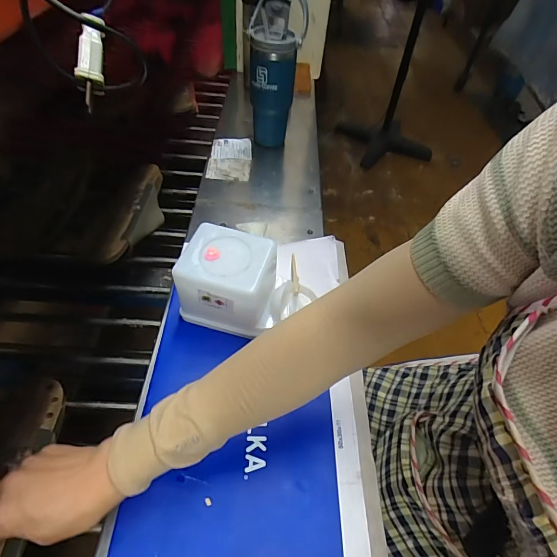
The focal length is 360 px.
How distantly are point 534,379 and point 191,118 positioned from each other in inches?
36.83

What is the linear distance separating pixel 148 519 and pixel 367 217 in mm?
1693

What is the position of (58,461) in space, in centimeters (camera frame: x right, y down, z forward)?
(-19.1, 15.9, 32.0)

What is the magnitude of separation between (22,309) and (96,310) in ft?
0.416

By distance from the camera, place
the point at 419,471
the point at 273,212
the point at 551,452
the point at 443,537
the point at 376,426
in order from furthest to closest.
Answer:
1. the point at 273,212
2. the point at 376,426
3. the point at 419,471
4. the point at 443,537
5. the point at 551,452

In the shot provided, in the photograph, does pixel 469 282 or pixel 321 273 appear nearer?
pixel 469 282

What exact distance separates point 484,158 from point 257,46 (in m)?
2.213

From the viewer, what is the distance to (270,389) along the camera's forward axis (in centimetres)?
31.9

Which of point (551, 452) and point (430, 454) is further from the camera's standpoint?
point (430, 454)

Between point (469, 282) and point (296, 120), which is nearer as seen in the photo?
point (469, 282)

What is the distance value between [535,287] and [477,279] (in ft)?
0.103

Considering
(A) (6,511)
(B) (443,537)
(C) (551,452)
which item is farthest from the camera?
(B) (443,537)

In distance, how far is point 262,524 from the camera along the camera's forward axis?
14.38 inches

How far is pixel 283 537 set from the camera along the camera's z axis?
35.9 centimetres

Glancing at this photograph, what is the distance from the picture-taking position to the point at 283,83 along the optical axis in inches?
27.29

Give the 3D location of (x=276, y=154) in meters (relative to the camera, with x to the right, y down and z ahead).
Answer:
(-0.005, -0.284, 0.821)

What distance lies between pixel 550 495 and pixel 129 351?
2.512 feet

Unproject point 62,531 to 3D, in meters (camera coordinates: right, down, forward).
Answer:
(-0.173, 0.203, 0.296)

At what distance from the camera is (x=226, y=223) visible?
652mm

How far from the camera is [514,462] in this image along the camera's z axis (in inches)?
8.43

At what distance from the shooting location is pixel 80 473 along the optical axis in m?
0.309

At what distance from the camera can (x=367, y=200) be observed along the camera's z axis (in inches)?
76.57

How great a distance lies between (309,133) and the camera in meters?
0.918
